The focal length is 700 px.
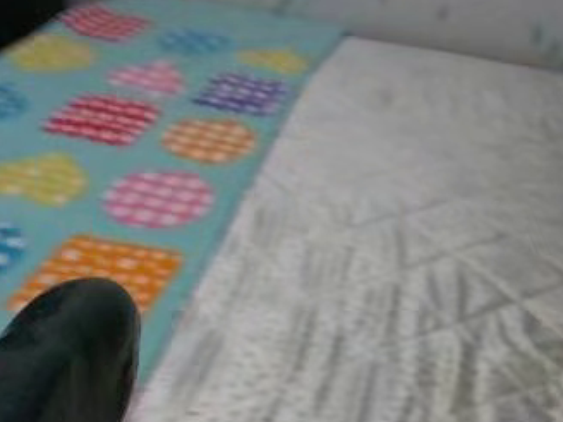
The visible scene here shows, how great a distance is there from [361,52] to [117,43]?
0.434 meters

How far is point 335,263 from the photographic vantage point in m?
0.746

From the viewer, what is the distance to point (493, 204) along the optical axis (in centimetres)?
88.0

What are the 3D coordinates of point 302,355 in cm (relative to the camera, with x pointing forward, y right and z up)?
(62.2, 2.0, -13.2)

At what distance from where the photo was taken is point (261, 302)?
0.682 meters

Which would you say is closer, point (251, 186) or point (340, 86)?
point (251, 186)

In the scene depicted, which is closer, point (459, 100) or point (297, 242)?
point (297, 242)

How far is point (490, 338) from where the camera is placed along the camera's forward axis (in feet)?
2.155

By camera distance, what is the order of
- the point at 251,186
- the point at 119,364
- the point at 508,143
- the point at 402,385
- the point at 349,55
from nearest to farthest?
the point at 119,364 → the point at 402,385 → the point at 251,186 → the point at 508,143 → the point at 349,55

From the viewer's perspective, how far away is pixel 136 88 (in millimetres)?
1083

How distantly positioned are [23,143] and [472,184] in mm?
584

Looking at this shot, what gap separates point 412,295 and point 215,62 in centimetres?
63.8

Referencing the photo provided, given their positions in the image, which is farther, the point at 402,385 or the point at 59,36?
the point at 59,36

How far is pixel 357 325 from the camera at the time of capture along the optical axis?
66.2 centimetres

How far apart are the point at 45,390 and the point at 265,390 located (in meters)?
0.530

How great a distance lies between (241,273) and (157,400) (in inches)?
7.46

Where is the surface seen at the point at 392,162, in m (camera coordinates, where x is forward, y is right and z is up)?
(0.956, 0.152, 0.065)

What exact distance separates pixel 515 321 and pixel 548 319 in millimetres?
36

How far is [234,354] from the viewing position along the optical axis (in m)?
0.619

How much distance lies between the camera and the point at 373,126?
1.048m

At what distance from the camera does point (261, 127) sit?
1016 millimetres

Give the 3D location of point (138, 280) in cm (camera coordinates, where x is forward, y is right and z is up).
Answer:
(70.3, -14.2, -7.1)

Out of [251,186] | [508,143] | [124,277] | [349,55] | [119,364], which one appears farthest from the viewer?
[349,55]
